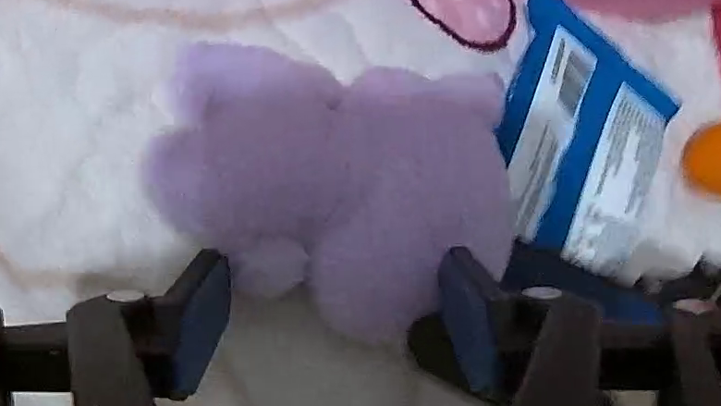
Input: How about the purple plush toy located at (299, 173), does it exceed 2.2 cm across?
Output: Yes
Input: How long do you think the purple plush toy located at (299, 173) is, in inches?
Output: 3.6 in
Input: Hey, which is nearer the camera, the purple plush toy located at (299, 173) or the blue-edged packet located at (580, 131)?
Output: The purple plush toy
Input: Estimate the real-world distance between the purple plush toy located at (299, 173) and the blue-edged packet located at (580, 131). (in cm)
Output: 12.2 cm
